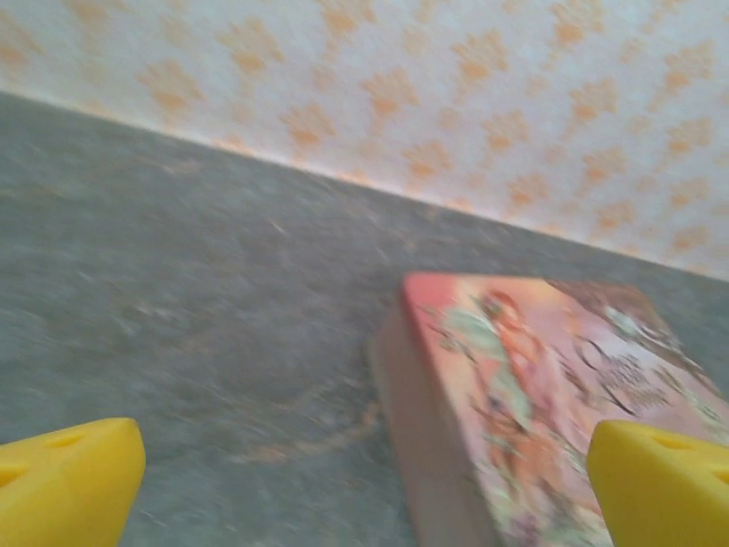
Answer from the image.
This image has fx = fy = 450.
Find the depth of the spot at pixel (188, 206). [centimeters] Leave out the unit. 39.5
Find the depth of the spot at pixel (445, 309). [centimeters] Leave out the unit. 29.3
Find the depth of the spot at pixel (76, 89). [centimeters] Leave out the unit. 43.9
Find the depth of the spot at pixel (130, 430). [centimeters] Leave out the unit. 9.1
